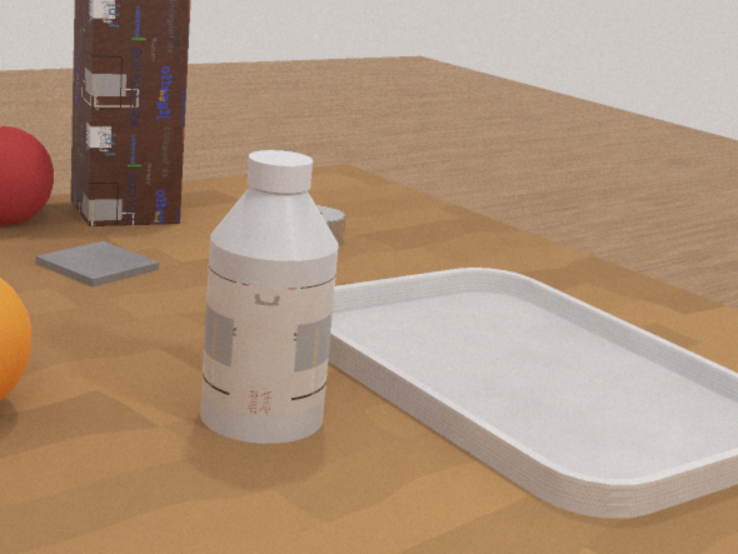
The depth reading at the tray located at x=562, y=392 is 69.5 centimetres.
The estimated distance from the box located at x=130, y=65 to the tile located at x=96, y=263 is 15.3 centimetres.
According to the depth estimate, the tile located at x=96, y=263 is 82.0 centimetres from the camera.
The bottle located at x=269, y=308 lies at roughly 58.7 centimetres from the camera.
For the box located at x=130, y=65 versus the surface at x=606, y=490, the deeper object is the box located at x=130, y=65.
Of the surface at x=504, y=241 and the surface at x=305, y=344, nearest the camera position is the surface at x=305, y=344.
